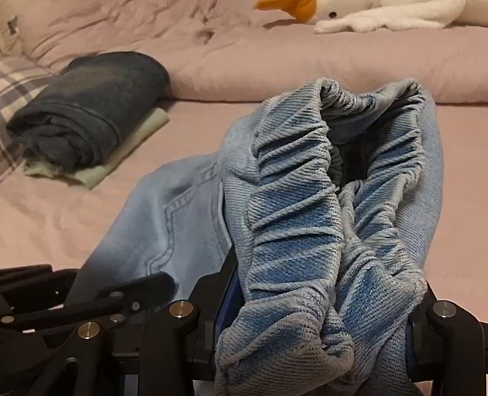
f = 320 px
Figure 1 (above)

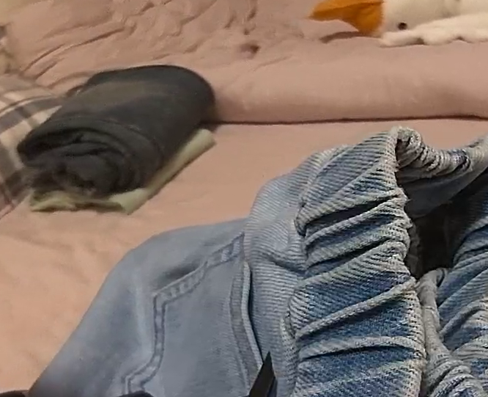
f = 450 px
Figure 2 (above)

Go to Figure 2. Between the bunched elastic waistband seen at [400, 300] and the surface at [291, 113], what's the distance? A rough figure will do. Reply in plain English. Taking depth into account, the bunched elastic waistband seen at [400, 300] and the surface at [291, 113] are 54 cm apart.
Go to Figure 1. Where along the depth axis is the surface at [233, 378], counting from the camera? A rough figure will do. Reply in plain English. Looking through the camera, the surface at [233, 378] is about 7 cm away.
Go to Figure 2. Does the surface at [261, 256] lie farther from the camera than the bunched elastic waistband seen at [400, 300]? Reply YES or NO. YES.
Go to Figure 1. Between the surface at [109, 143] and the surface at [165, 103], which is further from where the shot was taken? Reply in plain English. Comparing the surface at [109, 143] and the surface at [165, 103], the more distant object is the surface at [165, 103].
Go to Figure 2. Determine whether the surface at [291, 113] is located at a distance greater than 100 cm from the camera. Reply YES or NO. NO.
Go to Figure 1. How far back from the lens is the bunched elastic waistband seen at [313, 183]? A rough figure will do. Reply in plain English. The camera is separated from the bunched elastic waistband seen at [313, 183] by 9 cm.
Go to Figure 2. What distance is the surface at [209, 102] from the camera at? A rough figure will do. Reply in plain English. Relative to the camera, the surface at [209, 102] sits at a depth of 65 cm.
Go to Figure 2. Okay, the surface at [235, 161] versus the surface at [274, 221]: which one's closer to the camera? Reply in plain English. The nearer to the camera, of the surface at [235, 161] and the surface at [274, 221], is the surface at [274, 221].
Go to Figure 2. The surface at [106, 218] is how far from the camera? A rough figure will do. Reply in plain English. Relative to the camera, the surface at [106, 218] sits at a depth of 53 cm.
